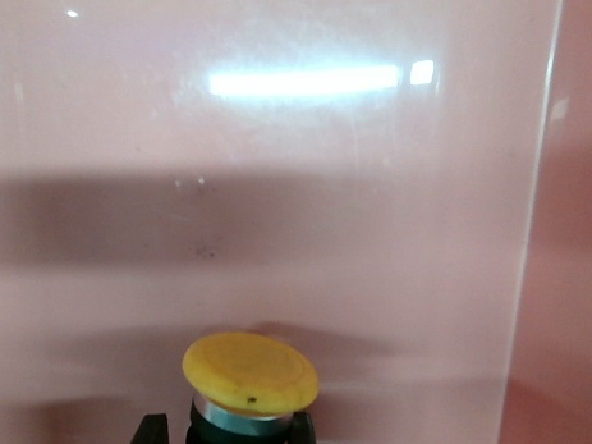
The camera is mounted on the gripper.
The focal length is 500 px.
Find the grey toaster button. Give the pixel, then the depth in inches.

not in view

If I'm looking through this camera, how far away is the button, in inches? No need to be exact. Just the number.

6

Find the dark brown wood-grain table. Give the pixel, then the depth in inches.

not visible

